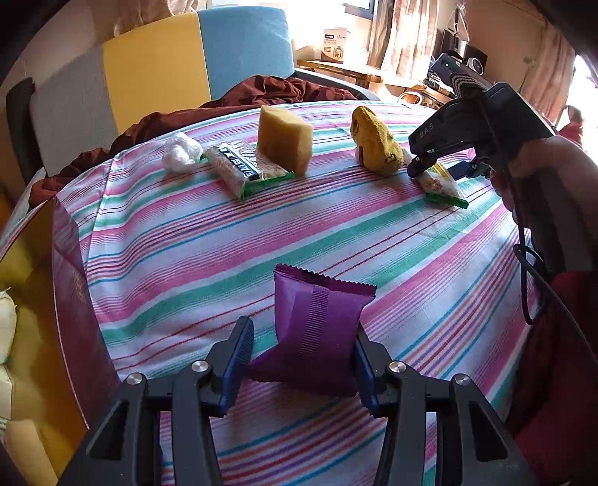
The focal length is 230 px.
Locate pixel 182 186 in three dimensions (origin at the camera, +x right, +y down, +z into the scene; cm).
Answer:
(-11.9, -7.8, 20.9)

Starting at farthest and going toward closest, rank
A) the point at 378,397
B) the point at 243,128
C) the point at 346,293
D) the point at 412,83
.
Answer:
the point at 412,83 > the point at 243,128 > the point at 346,293 > the point at 378,397

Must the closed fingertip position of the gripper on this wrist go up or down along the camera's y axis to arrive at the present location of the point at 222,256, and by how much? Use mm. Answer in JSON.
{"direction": "up", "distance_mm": 38}

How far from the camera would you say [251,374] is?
94mm

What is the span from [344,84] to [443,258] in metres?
0.722

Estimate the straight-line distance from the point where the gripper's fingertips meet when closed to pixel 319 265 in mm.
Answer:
45

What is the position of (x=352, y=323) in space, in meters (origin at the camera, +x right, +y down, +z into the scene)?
(0.024, 0.028, 0.098)

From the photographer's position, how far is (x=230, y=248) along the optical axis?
0.164m

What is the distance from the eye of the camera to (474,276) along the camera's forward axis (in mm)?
158

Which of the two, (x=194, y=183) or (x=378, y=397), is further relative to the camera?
(x=194, y=183)

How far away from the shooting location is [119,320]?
0.127 meters

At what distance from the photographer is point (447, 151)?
165 millimetres

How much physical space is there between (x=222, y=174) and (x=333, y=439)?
0.233m

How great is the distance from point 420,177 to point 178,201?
0.259m

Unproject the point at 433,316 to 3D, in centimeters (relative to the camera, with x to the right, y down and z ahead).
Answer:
(9.5, 3.9, 13.7)

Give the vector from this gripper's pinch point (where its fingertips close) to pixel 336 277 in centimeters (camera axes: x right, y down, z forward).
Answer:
(2.6, -2.4, 2.3)

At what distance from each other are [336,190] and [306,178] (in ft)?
0.109

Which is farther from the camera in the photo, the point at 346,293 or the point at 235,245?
the point at 235,245

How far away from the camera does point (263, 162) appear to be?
206 millimetres

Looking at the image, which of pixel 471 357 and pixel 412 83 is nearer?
pixel 471 357

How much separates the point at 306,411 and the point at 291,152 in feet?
0.691

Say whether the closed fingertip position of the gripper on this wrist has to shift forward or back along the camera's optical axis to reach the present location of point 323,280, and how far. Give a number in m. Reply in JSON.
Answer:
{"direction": "back", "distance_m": 0.020}

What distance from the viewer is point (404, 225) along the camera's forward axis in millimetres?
191

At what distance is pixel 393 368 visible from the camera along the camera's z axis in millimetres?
72

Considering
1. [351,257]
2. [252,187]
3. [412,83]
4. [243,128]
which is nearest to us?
[351,257]

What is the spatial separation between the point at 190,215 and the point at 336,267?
0.132m

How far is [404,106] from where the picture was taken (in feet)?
1.548
